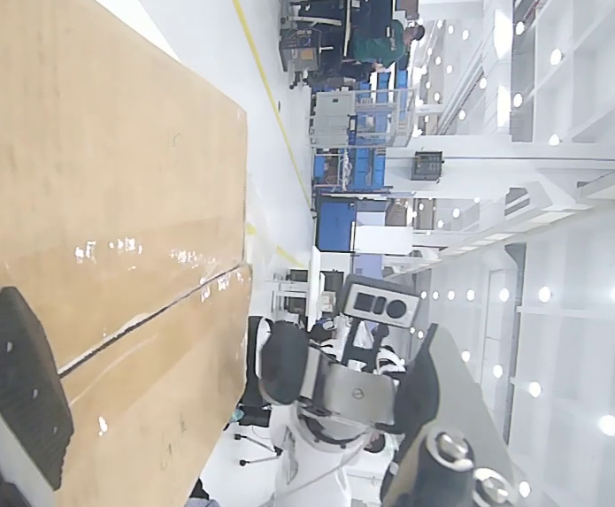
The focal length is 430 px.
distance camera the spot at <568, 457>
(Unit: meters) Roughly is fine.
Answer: 5.25 meters
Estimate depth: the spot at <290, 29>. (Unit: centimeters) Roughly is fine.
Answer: 488 centimeters
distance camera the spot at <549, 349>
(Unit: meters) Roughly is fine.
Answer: 5.86 meters
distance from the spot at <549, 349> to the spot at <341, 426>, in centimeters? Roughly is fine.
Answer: 637 centimeters
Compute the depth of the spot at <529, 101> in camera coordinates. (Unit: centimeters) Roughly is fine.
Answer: 637 centimeters
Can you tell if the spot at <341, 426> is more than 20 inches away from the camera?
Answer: No
